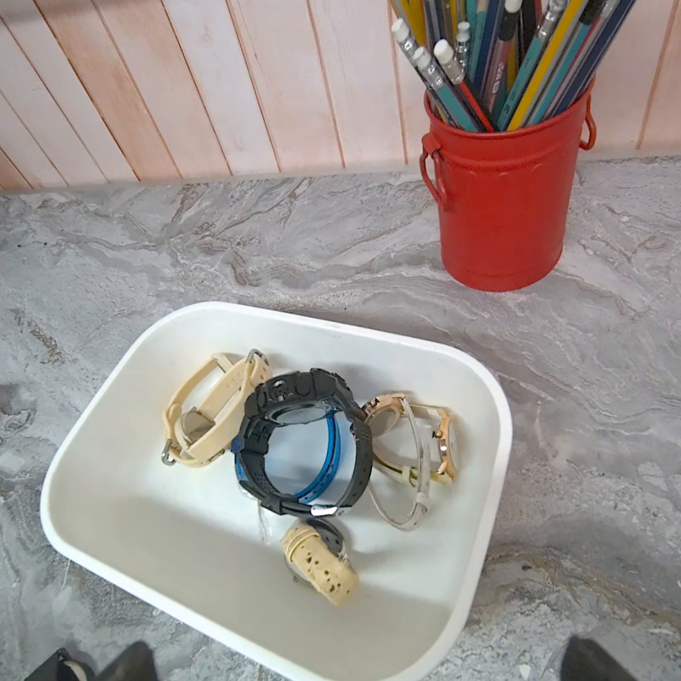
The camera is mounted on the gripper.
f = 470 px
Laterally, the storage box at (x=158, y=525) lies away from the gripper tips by 5.4 in to the left.
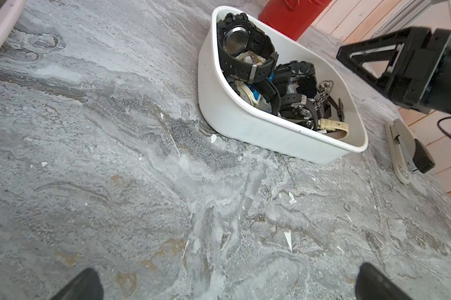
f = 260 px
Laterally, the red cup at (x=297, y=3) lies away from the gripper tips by 4.7 in to the right.
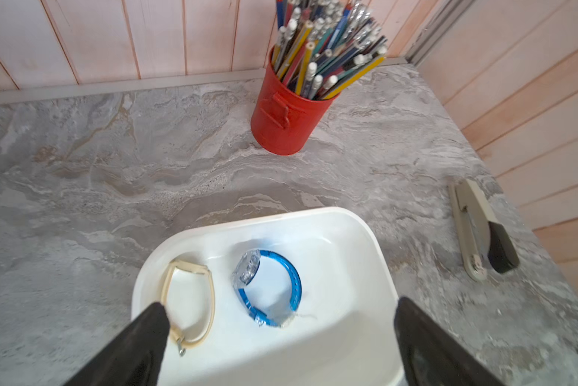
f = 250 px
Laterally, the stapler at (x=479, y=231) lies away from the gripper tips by 11.9 in to the right.
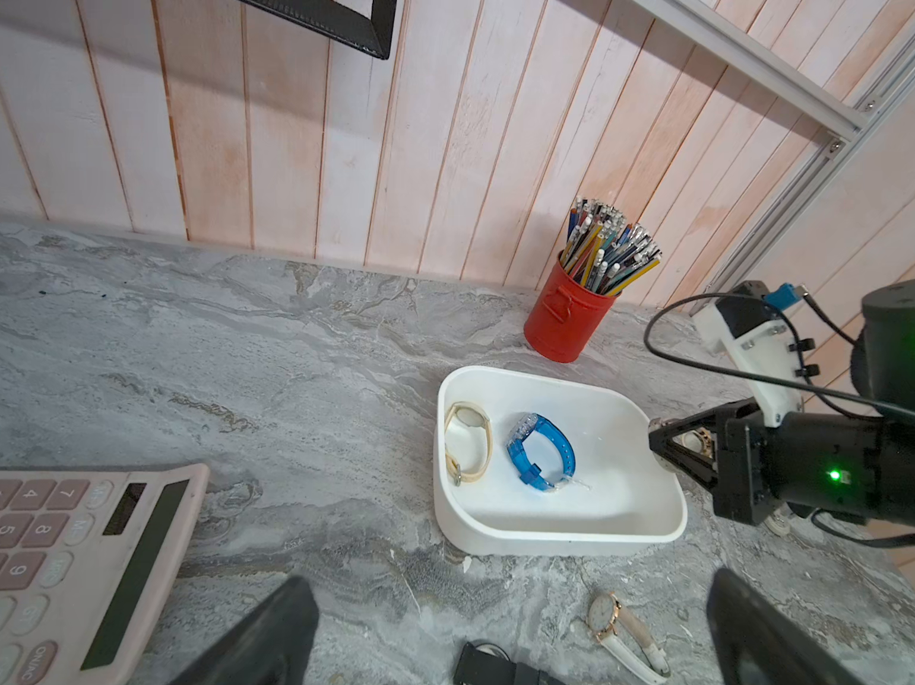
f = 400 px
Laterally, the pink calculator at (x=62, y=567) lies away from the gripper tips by 9.9 in to the left.
